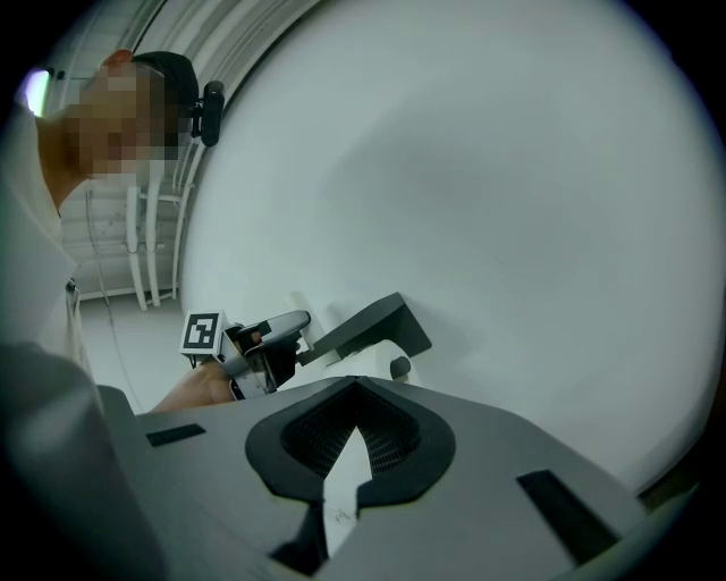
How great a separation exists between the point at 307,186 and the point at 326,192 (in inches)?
2.20

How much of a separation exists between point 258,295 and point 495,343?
534mm

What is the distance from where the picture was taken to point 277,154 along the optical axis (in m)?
0.356

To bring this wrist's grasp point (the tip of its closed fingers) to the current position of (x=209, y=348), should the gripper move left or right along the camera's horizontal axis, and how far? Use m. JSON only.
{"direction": "left", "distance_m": 0.194}

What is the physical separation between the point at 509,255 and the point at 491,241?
2.9 centimetres

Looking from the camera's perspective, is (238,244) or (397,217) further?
(238,244)

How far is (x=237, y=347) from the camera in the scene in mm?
201

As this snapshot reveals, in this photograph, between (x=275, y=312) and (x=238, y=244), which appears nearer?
(x=275, y=312)

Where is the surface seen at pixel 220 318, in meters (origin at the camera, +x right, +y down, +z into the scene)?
(-0.195, 0.040, 0.197)

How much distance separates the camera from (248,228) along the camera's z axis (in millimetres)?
438

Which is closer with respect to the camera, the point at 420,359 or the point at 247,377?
the point at 247,377

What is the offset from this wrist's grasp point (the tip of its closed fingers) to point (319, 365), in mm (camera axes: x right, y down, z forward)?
(-85, 114, 244)

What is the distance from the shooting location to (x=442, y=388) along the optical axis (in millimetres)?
227

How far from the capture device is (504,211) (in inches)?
6.57

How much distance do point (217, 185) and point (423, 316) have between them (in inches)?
40.28

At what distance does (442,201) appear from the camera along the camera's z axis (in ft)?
0.669

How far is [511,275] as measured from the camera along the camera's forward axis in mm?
173

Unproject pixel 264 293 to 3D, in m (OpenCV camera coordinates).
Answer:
(-0.256, 0.009, 0.419)

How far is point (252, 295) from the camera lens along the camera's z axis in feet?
1.494

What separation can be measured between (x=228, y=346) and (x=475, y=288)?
0.332 meters

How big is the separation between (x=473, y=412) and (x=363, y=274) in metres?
0.237

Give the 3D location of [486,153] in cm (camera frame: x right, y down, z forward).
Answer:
(16.8, -18.3, 16.3)

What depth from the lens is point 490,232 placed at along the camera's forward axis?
0.180m

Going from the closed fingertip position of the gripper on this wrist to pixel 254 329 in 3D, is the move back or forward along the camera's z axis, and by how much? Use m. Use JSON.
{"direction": "forward", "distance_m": 0.110}

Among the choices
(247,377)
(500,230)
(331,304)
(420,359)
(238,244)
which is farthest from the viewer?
(238,244)

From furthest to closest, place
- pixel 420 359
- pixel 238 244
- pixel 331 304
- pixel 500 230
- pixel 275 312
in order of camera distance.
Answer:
pixel 238 244 > pixel 275 312 > pixel 331 304 > pixel 420 359 > pixel 500 230

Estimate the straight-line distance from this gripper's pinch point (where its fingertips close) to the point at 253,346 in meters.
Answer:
0.183
